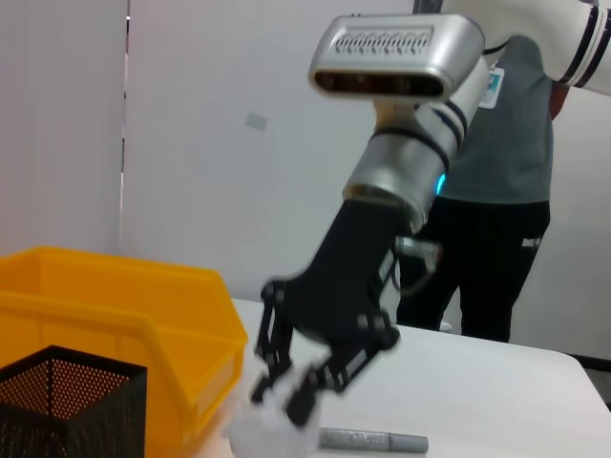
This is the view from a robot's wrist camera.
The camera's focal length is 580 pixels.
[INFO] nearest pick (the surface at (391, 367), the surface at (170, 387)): The surface at (170, 387).
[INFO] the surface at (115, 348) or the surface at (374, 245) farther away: The surface at (115, 348).
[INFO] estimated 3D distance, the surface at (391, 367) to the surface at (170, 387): 31.6 cm.
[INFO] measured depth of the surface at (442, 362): 68.9 cm.
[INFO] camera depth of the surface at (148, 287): 54.3 cm.
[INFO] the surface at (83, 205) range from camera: 76.3 cm.
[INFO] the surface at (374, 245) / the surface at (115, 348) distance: 20.2 cm.
